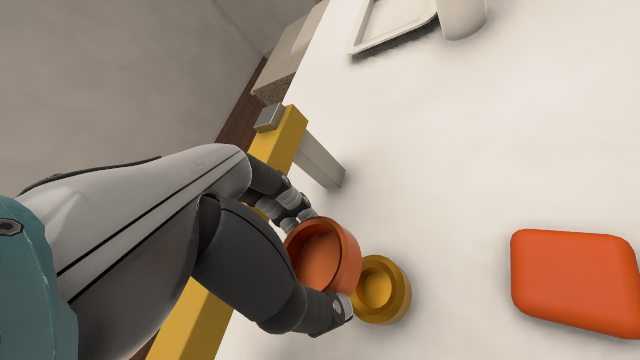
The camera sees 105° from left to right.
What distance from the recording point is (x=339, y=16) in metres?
0.649

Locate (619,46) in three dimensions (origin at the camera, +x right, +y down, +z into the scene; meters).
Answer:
(0.276, -0.123, 0.229)

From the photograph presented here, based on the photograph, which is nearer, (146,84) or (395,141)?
(395,141)

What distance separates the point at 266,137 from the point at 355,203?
137 millimetres

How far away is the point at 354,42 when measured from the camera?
1.588 feet

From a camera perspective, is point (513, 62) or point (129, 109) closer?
point (513, 62)

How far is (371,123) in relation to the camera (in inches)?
14.62

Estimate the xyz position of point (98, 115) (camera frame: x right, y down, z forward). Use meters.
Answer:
(-2.064, -0.601, 2.309)

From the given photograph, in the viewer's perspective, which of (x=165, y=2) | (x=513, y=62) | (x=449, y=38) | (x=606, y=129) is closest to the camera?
(x=606, y=129)

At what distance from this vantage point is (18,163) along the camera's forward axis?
6.345 ft

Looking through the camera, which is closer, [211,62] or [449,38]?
[449,38]

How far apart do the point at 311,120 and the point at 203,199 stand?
409 mm

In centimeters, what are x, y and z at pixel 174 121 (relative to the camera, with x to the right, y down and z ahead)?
(-165.1, -66.4, 281.2)

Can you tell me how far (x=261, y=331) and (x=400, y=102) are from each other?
0.354 meters

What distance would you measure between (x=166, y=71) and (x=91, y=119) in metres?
0.907

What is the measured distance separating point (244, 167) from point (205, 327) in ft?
0.469

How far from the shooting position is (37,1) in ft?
6.692

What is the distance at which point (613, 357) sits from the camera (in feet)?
0.482

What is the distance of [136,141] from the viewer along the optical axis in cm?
252.9

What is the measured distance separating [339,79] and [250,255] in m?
0.469

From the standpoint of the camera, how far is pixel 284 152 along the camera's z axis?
0.252 m

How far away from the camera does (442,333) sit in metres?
0.199

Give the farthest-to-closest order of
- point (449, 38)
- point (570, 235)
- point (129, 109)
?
point (129, 109) > point (449, 38) > point (570, 235)
